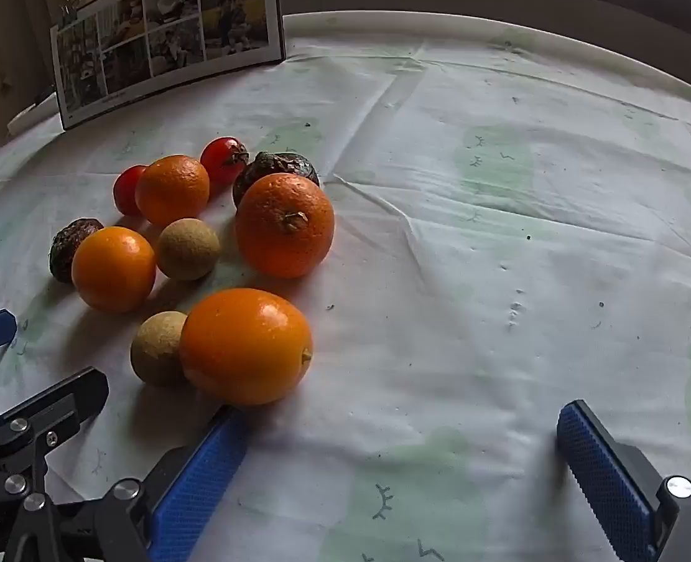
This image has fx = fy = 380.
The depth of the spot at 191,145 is 24.1 centimeters.
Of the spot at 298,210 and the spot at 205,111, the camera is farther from the spot at 205,111.
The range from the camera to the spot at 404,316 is 13.4 centimeters.
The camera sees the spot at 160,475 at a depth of 7.6 centimeters.
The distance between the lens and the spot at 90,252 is 13.7 centimeters.
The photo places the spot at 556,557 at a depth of 7.4 centimeters.
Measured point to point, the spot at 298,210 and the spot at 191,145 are 15.9 centimeters apart.
